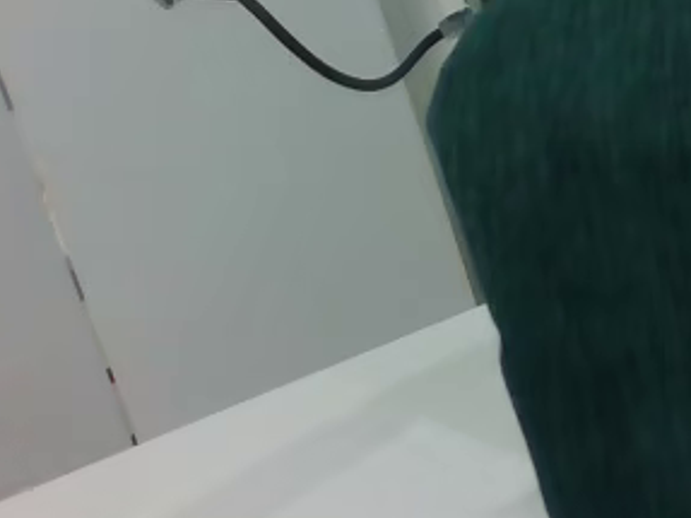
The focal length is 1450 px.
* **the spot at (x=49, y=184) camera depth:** 4.7 feet
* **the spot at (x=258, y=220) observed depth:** 4.7 feet
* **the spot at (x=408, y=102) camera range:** 4.6 feet
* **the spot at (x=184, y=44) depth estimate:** 4.6 feet
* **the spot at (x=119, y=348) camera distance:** 4.8 feet
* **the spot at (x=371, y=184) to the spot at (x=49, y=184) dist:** 1.0 feet
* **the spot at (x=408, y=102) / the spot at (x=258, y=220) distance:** 0.6 feet
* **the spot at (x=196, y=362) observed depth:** 4.8 feet
